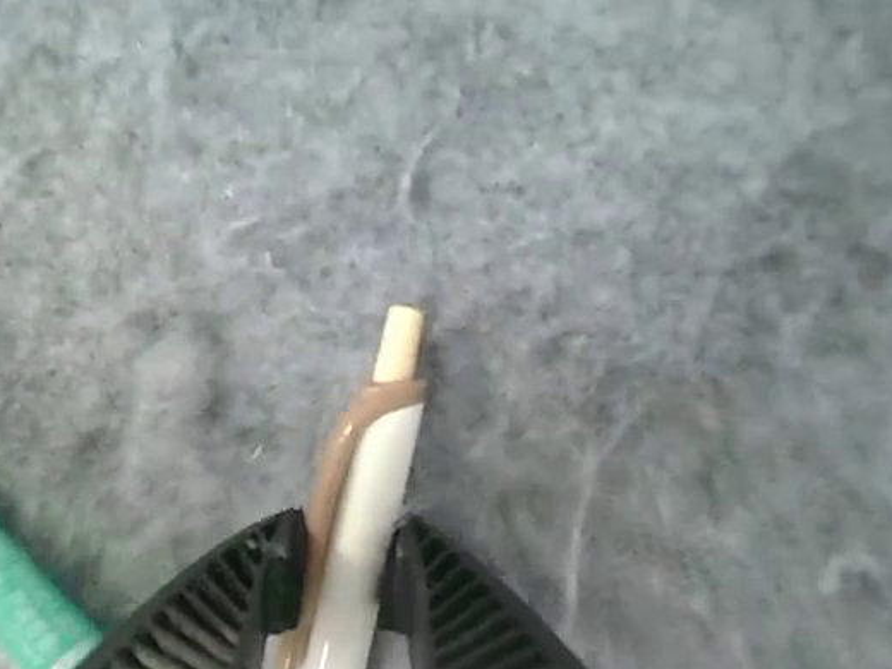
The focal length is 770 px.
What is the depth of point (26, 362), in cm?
14.0
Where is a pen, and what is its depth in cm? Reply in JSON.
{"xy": [388, 429], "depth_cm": 12.4}
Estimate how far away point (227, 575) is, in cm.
11.1
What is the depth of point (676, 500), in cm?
12.0
